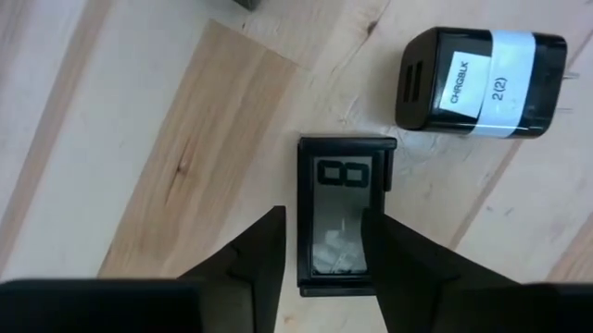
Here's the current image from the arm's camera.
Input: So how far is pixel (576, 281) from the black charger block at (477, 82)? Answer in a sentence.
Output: It's about 0.115 meters.
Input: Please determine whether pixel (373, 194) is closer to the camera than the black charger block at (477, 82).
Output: No.
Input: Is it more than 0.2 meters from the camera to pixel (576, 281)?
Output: No.
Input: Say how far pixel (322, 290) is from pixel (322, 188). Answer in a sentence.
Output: I'd say 0.040 meters.
